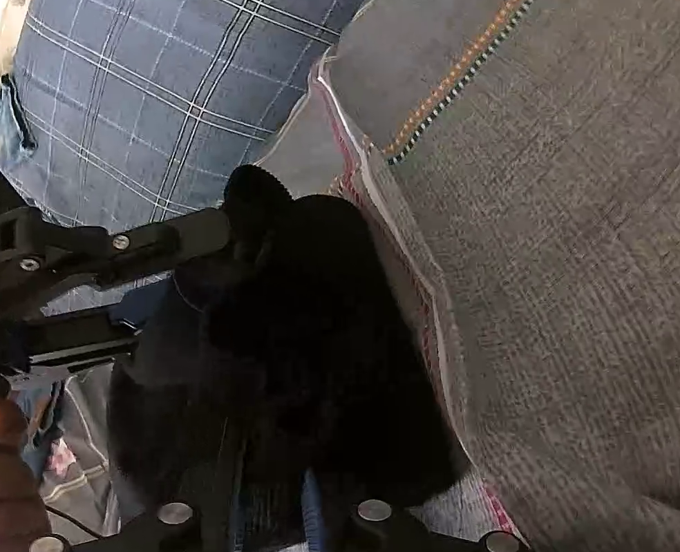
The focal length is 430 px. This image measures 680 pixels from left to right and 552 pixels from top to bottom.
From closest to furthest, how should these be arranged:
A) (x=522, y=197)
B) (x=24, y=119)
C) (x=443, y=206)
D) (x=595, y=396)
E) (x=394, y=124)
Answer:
1. (x=595, y=396)
2. (x=522, y=197)
3. (x=443, y=206)
4. (x=394, y=124)
5. (x=24, y=119)

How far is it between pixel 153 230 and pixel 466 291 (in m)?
0.101

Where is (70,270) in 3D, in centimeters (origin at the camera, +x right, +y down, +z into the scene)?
(-8.5, -0.3, 11.7)

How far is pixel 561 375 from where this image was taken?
8.9 centimetres

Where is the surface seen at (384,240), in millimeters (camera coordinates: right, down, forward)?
(17, -14, 163)

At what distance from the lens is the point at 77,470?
0.538 m

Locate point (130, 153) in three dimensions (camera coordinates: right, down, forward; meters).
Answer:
(-0.289, -0.181, 0.536)

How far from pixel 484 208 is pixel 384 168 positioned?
2.34 inches

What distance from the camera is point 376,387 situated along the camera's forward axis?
12.1cm

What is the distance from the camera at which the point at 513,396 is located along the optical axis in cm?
9.8

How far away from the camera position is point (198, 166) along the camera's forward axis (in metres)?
0.537

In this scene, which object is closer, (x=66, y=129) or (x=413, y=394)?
(x=413, y=394)

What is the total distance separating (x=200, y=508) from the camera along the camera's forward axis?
72mm

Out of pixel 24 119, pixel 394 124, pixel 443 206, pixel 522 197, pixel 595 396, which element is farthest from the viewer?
pixel 24 119

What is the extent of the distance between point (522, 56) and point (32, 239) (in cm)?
17.0

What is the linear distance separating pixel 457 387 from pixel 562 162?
2.74 inches

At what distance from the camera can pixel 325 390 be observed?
11.8 centimetres

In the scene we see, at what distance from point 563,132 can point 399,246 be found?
72 mm

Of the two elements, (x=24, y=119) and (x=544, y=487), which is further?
(x=24, y=119)

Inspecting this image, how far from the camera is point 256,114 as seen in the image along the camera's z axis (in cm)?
48.7

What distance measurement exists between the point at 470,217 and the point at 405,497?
8.8cm

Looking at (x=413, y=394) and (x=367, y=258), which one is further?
(x=367, y=258)

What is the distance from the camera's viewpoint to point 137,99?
48.4 cm
